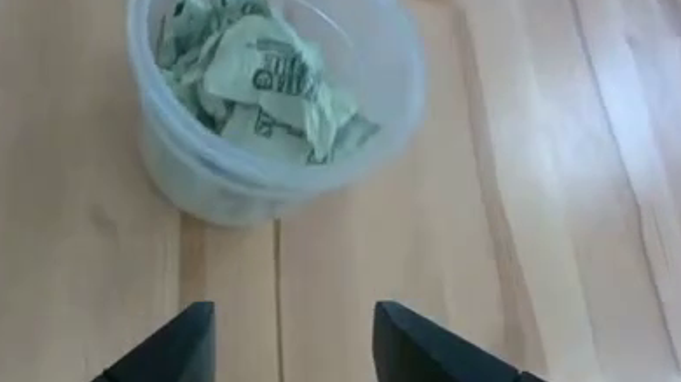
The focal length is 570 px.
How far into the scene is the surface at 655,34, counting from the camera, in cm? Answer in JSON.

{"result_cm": 45.0}

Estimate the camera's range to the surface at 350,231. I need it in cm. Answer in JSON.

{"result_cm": 27.8}

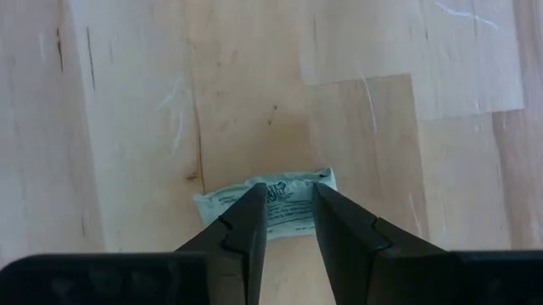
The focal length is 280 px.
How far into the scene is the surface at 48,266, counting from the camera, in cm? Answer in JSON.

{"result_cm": 3.5}

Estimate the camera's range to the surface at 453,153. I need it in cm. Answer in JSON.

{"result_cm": 11.1}

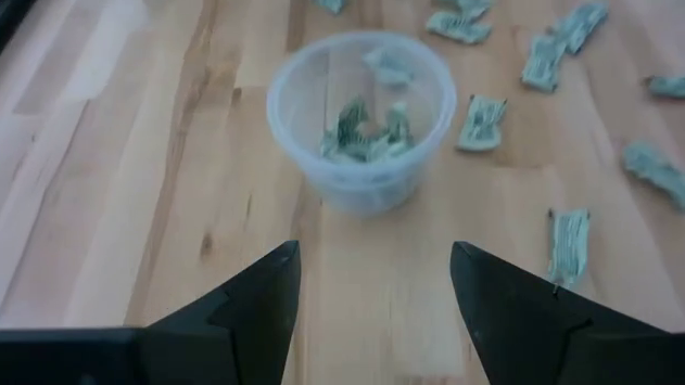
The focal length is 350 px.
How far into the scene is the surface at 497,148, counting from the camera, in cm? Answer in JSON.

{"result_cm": 27.3}

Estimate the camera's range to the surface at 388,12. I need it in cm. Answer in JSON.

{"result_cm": 36.1}

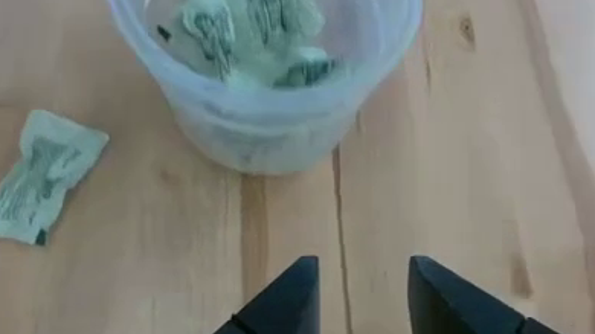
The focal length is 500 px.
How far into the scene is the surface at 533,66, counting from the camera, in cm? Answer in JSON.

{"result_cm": 27.6}

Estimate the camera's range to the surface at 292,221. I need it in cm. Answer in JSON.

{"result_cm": 22.5}

